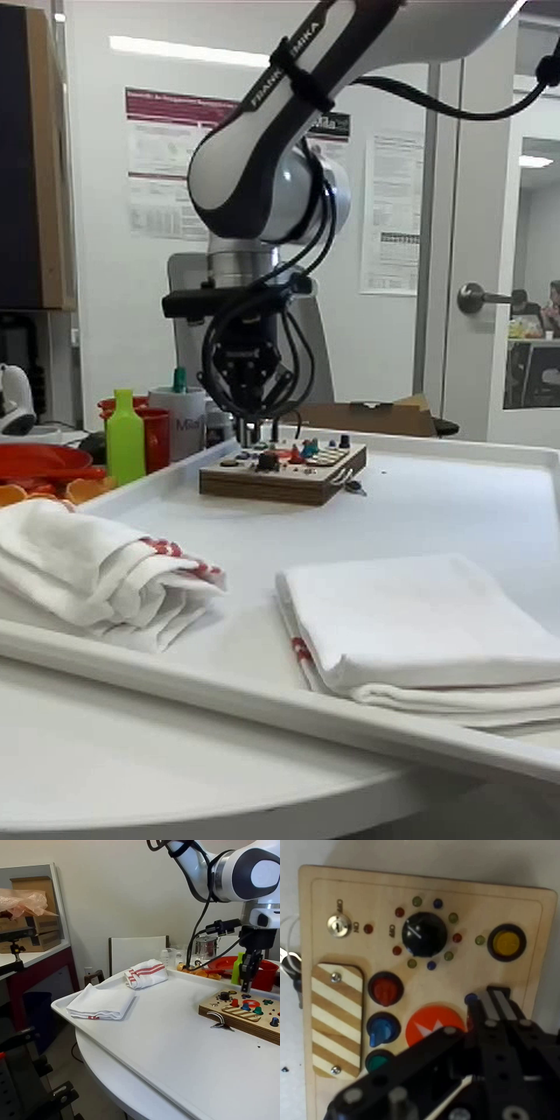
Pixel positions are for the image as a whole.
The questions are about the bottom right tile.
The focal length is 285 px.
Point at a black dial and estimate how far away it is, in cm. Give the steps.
Location: (424, 934)
Opposite edges: (401, 934), (447, 934)
Span in pixels = 447 - 401 = 46 px
Actual span ~ 2.7 cm
Distance = focal length * actual span / span in pixels = 285 * 2.7 / 46 = 16.7 cm
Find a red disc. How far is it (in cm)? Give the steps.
Location: (432, 1022)
Opposite edges: (405, 1030), (458, 1013)
Span in pixels = sqrt((458 - 405)**2 + (1030 - 1013)**2) = 56 px
Actual span ~ 3.7 cm
Distance = focal length * actual span / span in pixels = 285 * 3.7 / 56 = 18.8 cm
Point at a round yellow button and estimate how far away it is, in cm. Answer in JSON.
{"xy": [507, 943], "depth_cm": 16.9}
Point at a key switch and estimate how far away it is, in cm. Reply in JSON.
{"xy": [338, 925], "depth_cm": 16.9}
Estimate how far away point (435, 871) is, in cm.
18.6
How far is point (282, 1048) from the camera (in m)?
0.232
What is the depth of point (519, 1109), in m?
0.073
